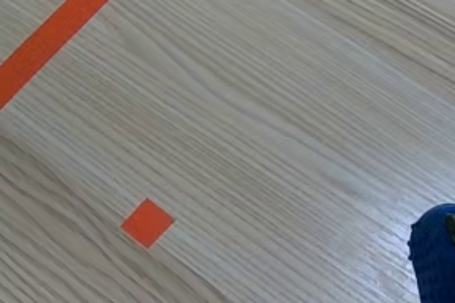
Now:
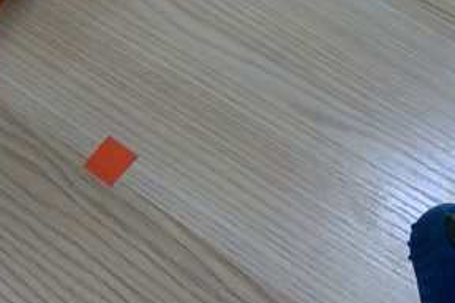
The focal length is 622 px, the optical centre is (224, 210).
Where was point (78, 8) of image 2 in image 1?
[121, 72]
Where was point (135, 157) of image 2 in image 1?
[172, 220]
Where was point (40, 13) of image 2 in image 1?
[84, 75]
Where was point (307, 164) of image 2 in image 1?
[338, 235]
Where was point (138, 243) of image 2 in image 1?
out of view
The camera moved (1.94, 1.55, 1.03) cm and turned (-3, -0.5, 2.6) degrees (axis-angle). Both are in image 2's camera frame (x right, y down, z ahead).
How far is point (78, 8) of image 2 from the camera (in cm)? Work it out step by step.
In image 1: (121, 72)
Lens distortion: small
Without the rotation = (121, 72) rotated by (3, 0.5, -2.6) degrees = (118, 42)
Disparity in x = 118 - 78 = 40 px
Pixels from centre = 118 - 224 = -106 px
Depth = (focal length · move right - pixels from centre · move ahead) / disparity = (622 · 1.94 - (-106) · 1.03) / 40 = (1206.68 - (-109.18)) / 40 = 1315.86 / 40 = 32.9 cm
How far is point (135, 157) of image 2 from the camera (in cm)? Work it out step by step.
In image 1: (172, 220)
Lens distortion: small
Without the rotation = (172, 220) rotated by (3, 0.5, -2.6) degrees = (177, 190)
Disparity in x = 177 - 135 = 42 px
Pixels from centre = 177 - 224 = -47 px
Depth = (focal length · move right - pixels from centre · move ahead) / disparity = (622 · 1.94 - (-47) · 1.03) / 42 = (1206.68 - (-48.41)) / 42 = 1255.09 / 42 = 29.9 cm
